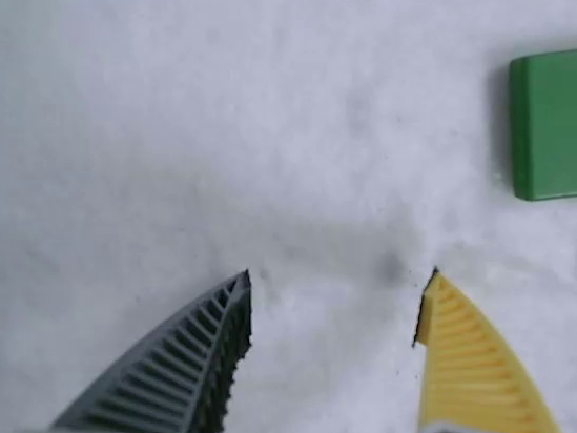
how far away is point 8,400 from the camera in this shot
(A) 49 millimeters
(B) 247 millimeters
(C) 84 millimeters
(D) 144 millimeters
(D)
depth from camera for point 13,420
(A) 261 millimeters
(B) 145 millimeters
(B)
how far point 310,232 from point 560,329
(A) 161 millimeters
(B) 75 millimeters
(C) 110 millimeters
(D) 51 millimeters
(B)
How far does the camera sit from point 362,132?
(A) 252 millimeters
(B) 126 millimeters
(B)
